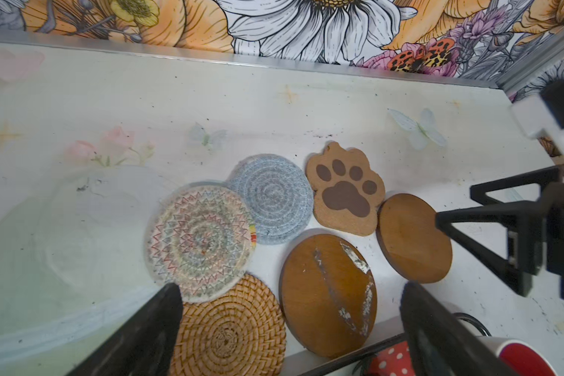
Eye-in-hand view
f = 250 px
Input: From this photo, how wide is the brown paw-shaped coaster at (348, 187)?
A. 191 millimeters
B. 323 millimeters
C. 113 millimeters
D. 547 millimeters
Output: C. 113 millimeters
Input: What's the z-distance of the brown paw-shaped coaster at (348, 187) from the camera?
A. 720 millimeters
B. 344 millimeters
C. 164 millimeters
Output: B. 344 millimeters
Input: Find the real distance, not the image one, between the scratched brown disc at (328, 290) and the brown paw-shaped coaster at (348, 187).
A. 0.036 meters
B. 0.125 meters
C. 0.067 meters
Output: B. 0.125 meters
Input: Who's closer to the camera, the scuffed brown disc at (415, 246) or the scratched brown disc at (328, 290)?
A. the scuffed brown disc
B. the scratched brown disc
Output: B. the scratched brown disc
